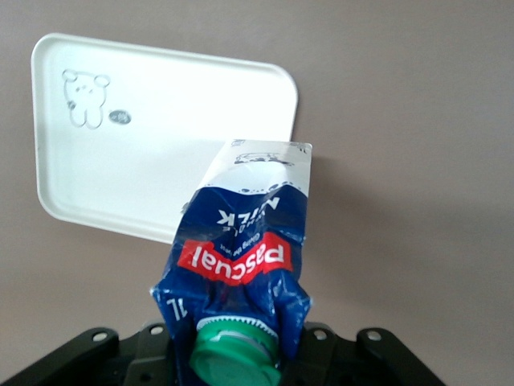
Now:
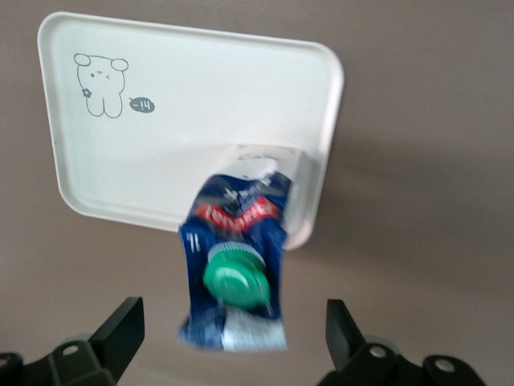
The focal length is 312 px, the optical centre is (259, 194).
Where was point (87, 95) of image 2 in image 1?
[72, 107]
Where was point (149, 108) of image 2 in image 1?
[126, 120]
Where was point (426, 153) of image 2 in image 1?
[376, 166]
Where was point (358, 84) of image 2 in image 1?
[312, 102]
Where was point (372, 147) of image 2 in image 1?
[326, 160]
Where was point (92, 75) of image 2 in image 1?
[77, 89]
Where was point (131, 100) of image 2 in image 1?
[110, 112]
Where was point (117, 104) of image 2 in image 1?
[98, 115]
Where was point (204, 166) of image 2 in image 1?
[173, 175]
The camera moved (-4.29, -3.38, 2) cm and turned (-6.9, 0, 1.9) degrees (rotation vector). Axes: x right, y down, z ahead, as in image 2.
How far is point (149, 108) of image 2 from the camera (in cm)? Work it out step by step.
Match in image 1: (126, 120)
Lens distortion: small
With the camera's turn undone = (126, 120) rotated by (6.9, 0, -1.9) degrees = (118, 84)
Disparity in x = 118 - 149 = -31 px
Pixels from centre = 118 - 259 = -141 px
Depth = (focal length * move right - pixels from centre * move ahead) / disparity = (312 * (-4.29) - (-141) * 2) / (-31) = (-1338.48 - (-282)) / (-31) = -1056.48 / (-31) = 34.1 cm
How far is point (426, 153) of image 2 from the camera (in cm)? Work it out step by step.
Match in image 1: (376, 166)
Lens distortion: small
With the camera's turn undone = (376, 166) rotated by (6.9, 0, -1.9) degrees = (377, 124)
Disparity in x = 377 - 426 = -49 px
Pixels from centre = 377 - 259 = 118 px
Depth = (focal length * move right - pixels from centre * move ahead) / disparity = (312 * (-4.29) - 118 * 2) / (-49) = (-1338.48 - 236) / (-49) = -1574.48 / (-49) = 32.1 cm
